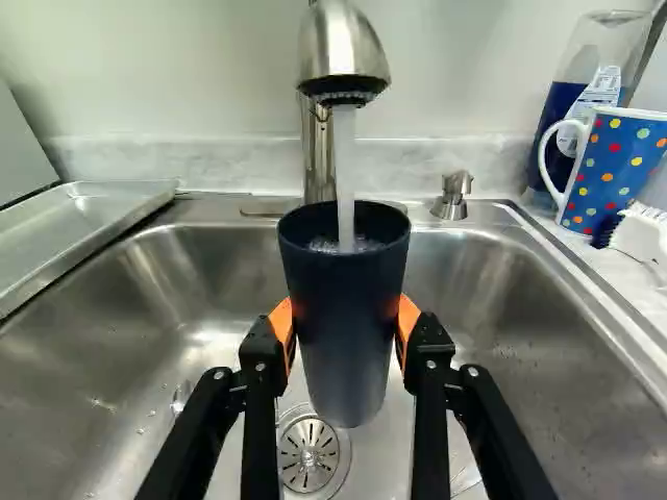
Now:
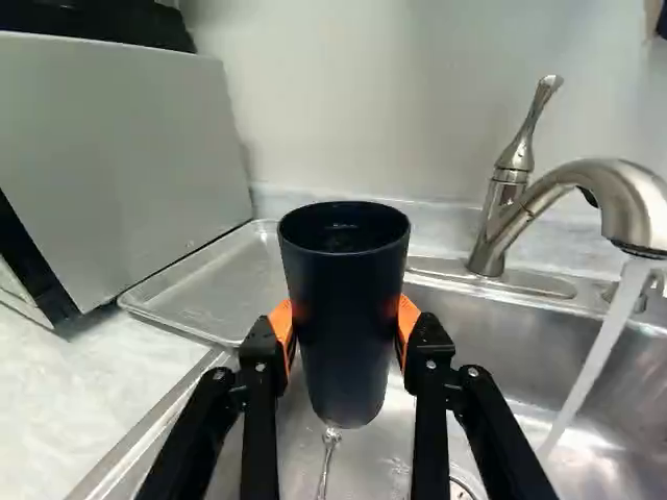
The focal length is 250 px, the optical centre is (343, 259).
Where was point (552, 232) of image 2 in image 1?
[384, 155]
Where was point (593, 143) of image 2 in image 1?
[406, 52]
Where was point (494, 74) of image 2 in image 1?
out of view
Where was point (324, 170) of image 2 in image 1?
[136, 109]
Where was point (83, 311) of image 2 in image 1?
out of view
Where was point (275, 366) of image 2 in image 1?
on the gripper
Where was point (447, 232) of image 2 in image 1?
[293, 170]
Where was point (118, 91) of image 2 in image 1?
out of view
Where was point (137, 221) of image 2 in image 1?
out of view
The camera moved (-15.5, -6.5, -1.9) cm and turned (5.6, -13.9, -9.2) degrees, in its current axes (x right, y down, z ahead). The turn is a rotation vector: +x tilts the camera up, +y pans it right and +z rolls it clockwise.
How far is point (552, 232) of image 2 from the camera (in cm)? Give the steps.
In image 1: (384, 155)
Lens distortion: small
With the camera's turn undone = (384, 155) rotated by (-5.6, 13.9, 9.2) degrees = (463, 189)
Parallax in x = 463 - 552 = -89 px
Pixels from centre = 463 - 343 = 120 px
Depth = (focal length * move right - pixels from centre * move ahead) / parallax = (250 * (-15.5) - 120 * (-1.9)) / (-89) = (-3875 - (-228)) / (-89) = -3647 / (-89) = 41.0 cm
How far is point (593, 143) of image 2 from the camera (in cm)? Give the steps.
In image 1: (406, 52)
Lens distortion: too large to triangulate
Depth ≈ 36.3 cm
